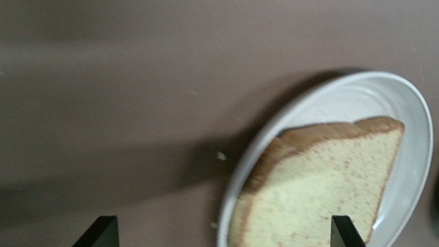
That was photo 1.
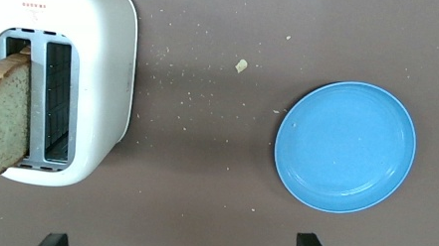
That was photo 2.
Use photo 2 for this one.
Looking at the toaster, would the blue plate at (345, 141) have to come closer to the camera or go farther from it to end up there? closer
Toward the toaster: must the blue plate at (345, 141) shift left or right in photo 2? left
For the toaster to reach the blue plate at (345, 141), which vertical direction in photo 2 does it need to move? down
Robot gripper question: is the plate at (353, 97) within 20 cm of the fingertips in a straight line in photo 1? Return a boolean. true
